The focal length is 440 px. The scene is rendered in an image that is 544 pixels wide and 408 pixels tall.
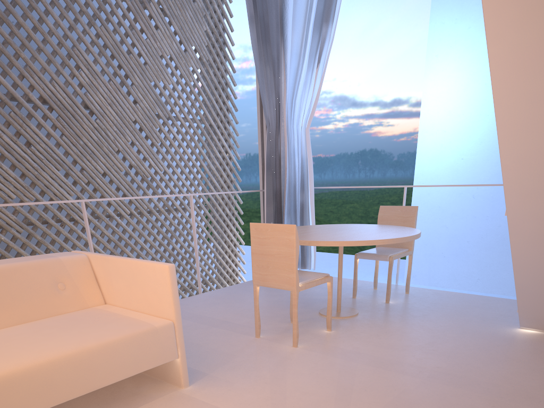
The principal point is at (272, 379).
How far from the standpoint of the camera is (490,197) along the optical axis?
7239mm

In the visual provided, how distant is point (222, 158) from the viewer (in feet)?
15.3

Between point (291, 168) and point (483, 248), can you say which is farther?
point (483, 248)

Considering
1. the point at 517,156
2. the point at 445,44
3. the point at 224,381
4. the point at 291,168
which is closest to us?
the point at 517,156

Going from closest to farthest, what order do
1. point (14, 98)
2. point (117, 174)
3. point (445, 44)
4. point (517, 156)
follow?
point (517, 156)
point (14, 98)
point (117, 174)
point (445, 44)

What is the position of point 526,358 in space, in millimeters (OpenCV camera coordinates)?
(807, -68, 1388)

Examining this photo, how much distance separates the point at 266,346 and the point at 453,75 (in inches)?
307

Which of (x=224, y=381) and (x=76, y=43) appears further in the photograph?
(x=76, y=43)

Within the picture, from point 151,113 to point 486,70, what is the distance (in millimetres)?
5812

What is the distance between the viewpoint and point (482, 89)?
681cm

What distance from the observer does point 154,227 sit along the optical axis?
4.01 metres

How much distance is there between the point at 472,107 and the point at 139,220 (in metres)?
6.13

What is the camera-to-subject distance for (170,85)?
16.4ft

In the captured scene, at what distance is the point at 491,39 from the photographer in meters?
0.73

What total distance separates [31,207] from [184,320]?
202 cm

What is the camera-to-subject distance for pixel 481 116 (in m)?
6.94

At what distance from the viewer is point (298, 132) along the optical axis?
91.0 inches

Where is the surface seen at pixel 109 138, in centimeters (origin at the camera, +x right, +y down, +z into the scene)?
(-129, -191, 345)

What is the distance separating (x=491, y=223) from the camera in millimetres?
7358

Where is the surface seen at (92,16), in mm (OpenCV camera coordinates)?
(-1311, -2658, 3196)

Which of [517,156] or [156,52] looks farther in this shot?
[156,52]

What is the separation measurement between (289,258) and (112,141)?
2859 mm

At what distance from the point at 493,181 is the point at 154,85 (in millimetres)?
5771
